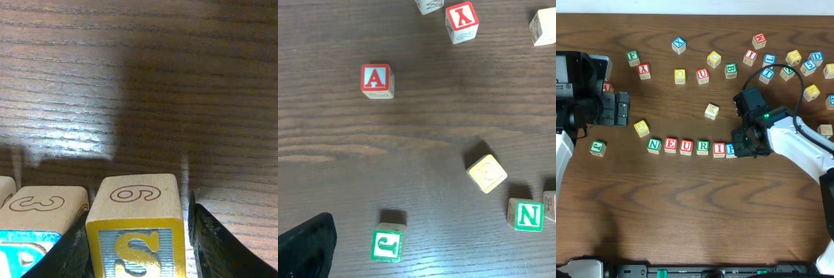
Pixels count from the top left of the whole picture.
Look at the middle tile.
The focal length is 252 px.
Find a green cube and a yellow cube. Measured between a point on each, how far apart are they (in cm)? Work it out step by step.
Green cube: pixel (387, 245), depth ≈ 24.8 cm
Yellow cube: pixel (486, 171), depth ≈ 26.1 cm
Difference across the image ≈ 12.3 cm
Depth difference = 26.1 − 24.8 = 1.3 cm
Straight-line distance = √(difference across the image² + depth difference²) = √(12.3² + 1.3²) = 12.4 cm
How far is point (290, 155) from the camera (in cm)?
28.2
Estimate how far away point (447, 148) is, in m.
0.292
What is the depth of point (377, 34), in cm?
30.2
